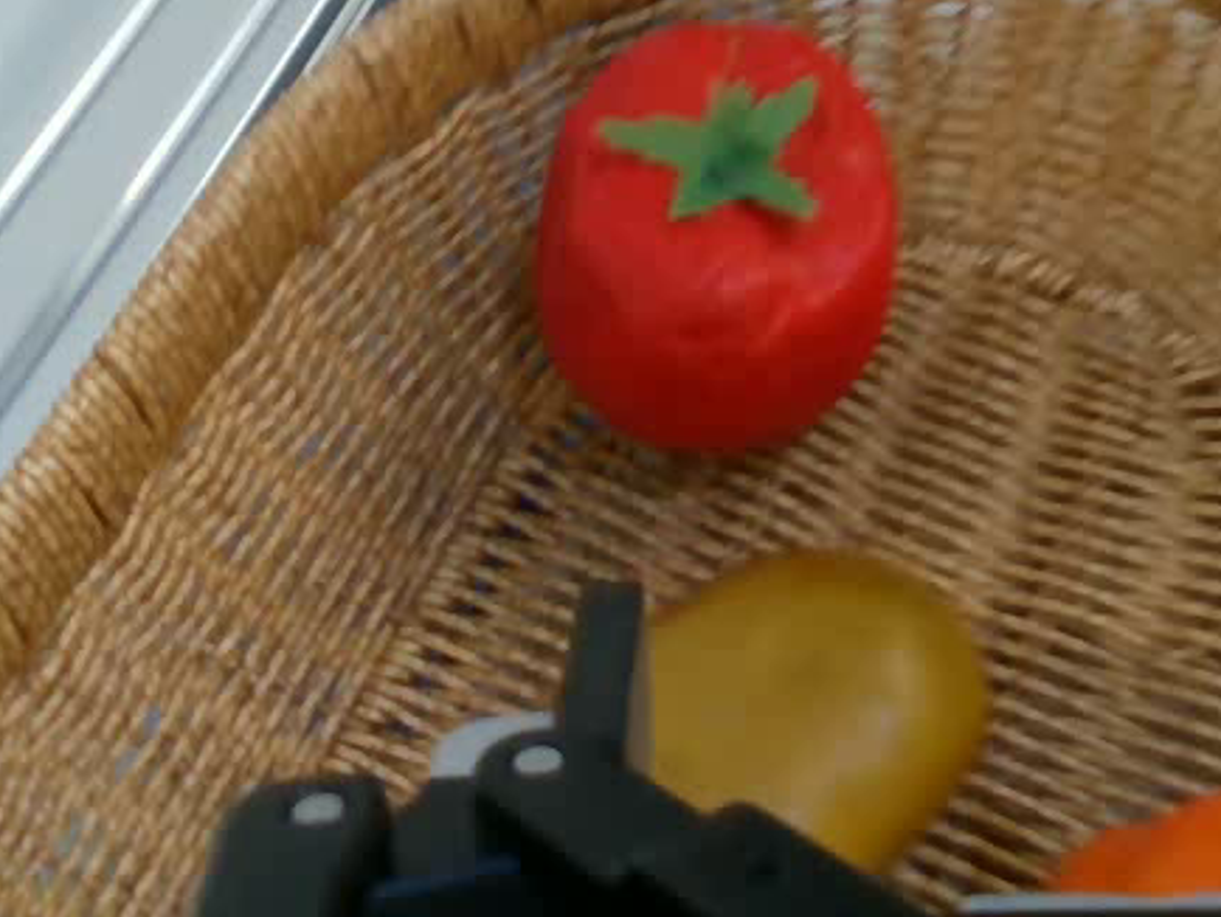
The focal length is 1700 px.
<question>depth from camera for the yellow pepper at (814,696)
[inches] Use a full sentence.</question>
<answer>The yellow pepper at (814,696) sits 10.0 inches from the camera.</answer>
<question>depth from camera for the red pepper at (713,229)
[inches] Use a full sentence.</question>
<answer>The red pepper at (713,229) sits 11.2 inches from the camera.</answer>
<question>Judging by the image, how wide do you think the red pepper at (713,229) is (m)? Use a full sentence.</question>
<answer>The estimated width of the red pepper at (713,229) is 0.062 metres.</answer>
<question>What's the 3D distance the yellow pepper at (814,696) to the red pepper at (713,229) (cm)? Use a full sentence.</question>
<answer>The vector from the yellow pepper at (814,696) to the red pepper at (713,229) has a length of 7.9 centimetres.</answer>
